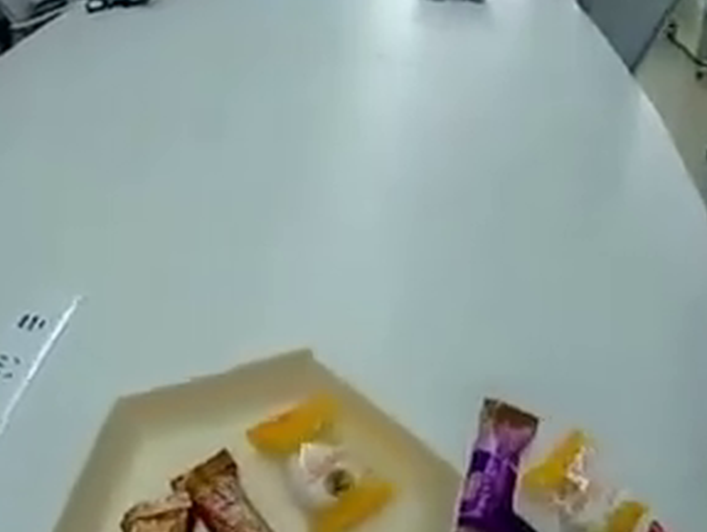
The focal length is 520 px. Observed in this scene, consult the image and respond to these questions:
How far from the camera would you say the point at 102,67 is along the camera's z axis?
0.695 meters

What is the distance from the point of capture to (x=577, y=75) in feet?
2.212

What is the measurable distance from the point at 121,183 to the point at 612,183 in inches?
18.98

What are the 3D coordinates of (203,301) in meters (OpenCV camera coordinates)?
(-0.105, 0.024, 0.353)

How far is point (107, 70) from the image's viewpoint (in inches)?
26.91

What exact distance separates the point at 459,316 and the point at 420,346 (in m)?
0.039

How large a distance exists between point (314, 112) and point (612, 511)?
0.458 meters

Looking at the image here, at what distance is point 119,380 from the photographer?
11.96 inches

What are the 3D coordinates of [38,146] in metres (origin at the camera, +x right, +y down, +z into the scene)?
(-0.361, -0.162, 0.533)

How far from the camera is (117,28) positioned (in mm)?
845

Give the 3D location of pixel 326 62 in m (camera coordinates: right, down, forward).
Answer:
(-0.021, -0.265, 0.645)

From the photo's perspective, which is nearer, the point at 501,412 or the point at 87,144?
the point at 501,412

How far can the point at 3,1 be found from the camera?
139.3cm

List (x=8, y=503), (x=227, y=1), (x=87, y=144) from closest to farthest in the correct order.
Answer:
(x=8, y=503)
(x=87, y=144)
(x=227, y=1)

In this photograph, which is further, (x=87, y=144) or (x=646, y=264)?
(x=87, y=144)

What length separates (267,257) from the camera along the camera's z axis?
38.5 centimetres

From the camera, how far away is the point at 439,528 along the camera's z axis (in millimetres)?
228

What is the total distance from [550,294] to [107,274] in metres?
0.337

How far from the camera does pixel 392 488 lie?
0.251 metres

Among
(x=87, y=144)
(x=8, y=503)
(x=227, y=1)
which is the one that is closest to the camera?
(x=8, y=503)

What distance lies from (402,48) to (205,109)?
0.981 feet

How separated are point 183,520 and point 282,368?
0.100 m

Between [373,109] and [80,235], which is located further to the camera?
[373,109]
